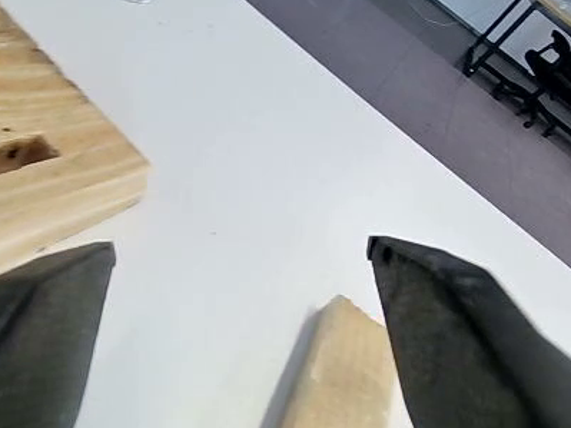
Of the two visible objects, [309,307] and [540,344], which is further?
[309,307]

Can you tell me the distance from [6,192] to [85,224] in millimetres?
37

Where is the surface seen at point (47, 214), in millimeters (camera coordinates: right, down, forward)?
(-83, 0, 146)

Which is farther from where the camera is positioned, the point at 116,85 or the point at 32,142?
the point at 116,85

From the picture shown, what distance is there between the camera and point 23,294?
0.215 feet

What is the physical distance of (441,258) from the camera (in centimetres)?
8.2

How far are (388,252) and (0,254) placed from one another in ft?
0.409

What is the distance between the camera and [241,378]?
0.175 m

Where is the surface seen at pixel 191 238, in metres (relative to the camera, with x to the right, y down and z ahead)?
(-0.044, 0.011, 0.201)

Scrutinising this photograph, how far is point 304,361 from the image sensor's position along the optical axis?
192 millimetres

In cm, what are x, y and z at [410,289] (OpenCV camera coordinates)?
(2.3, 1.4, 8.4)

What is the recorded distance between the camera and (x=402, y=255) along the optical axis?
8.9 cm

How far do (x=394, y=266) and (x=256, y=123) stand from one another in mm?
204

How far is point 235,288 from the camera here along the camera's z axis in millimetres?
198

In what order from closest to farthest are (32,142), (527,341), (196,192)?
(527,341) < (32,142) < (196,192)

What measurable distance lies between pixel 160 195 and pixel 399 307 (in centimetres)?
14.7

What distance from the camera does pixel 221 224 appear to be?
0.706ft

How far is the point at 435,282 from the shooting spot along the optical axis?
0.075 meters

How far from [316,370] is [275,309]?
0.037 m

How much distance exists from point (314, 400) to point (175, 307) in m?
0.065

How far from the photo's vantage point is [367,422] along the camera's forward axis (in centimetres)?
16.9

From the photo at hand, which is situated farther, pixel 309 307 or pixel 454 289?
pixel 309 307

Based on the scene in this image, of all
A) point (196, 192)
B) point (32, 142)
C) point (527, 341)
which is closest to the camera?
point (527, 341)
